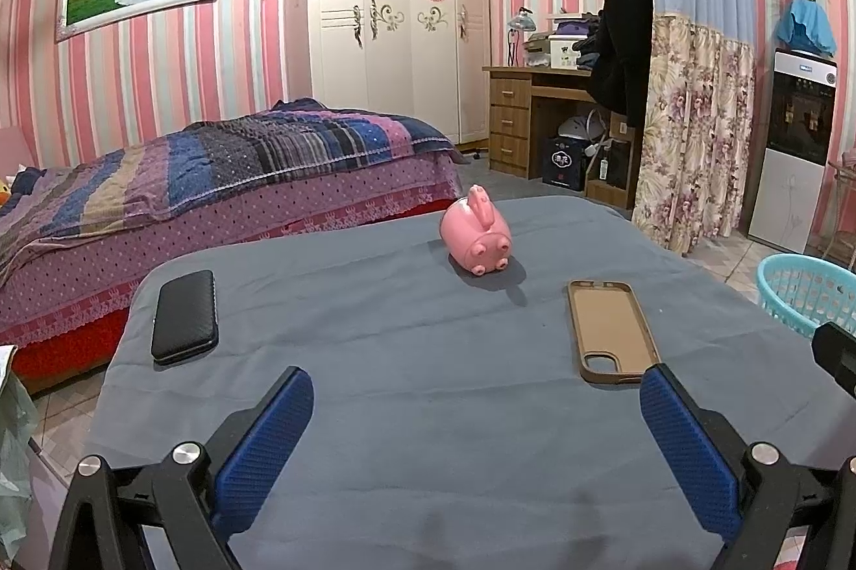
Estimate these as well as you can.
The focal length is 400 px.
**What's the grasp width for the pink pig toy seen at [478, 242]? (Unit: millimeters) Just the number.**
76

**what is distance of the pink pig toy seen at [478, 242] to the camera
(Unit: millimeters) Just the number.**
444

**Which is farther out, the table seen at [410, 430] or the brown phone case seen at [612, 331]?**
brown phone case

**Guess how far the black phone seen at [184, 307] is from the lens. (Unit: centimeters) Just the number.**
36.6

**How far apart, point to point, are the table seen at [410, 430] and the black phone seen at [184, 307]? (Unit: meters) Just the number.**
0.305

